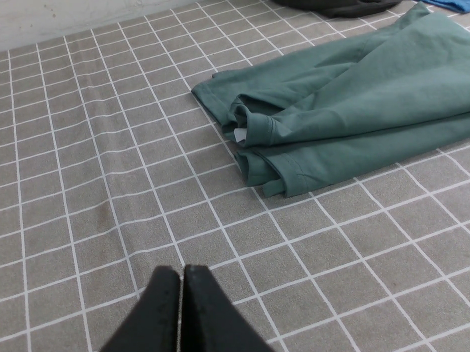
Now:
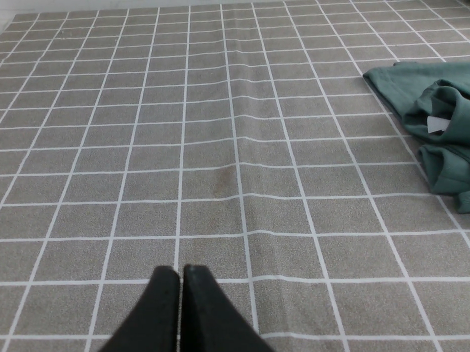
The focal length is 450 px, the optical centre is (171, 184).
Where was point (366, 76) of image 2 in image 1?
[193, 92]
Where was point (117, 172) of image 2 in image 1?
[15, 232]
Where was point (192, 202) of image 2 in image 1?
[83, 241]
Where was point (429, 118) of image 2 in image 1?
[236, 130]
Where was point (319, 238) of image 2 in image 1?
[179, 244]
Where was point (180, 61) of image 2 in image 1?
[42, 107]
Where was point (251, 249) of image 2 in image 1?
[133, 268]
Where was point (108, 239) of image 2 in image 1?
[24, 293]
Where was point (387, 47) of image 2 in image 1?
[206, 57]
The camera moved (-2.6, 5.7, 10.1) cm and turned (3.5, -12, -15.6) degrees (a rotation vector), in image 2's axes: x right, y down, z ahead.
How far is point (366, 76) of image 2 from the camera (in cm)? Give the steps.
Match in image 1: (193, 92)
Lens distortion: small
Corrected for the turn = (193, 92) rotated by (-3.5, 12, 15.6) degrees = (309, 140)
Disparity in y = 140 - 76 = 64 px
Pixels from centre = 140 - 184 = -44 px
Depth = (focal length × move down - pixels from centre × move ahead) / disparity = (450 × 5.7 - (-44) × 10.1) / 64 = (2565 - (-444.4)) / 64 = 3009.4 / 64 = 47.0 cm
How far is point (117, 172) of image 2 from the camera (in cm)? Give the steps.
Match in image 1: (15, 232)
Lens distortion: small
Corrected for the turn = (15, 232) rotated by (-3.5, 12, 15.6) degrees = (103, 227)
Disparity in y = 227 - 172 = 55 px
Pixels from centre = 227 - 184 = 43 px
Depth = (focal length × move down - pixels from centre × move ahead) / disparity = (450 × 5.7 - 43 × 10.1) / 55 = (2565 - 434.3) / 55 = 2130.7 / 55 = 38.7 cm
